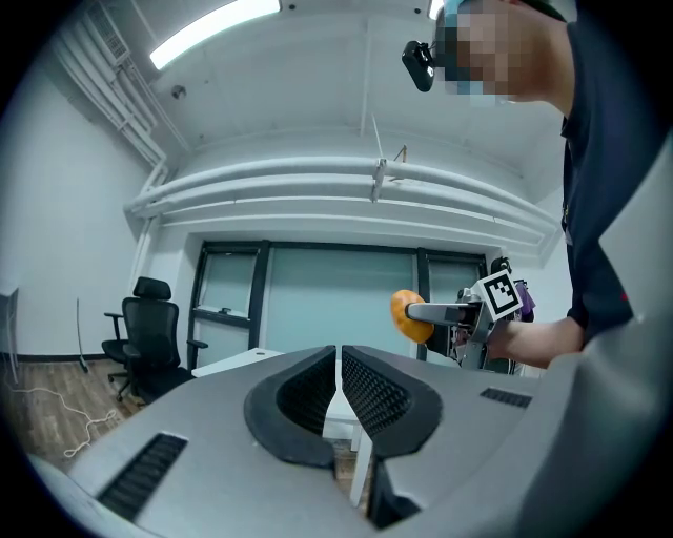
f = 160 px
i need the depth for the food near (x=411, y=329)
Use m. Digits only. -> 0.23
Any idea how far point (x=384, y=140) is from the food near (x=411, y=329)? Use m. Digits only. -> 2.18
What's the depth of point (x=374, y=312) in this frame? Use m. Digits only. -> 1.55
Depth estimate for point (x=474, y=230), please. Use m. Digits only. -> 1.41
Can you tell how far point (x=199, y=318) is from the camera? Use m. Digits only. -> 1.55
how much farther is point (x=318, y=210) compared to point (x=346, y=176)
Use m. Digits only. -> 0.32
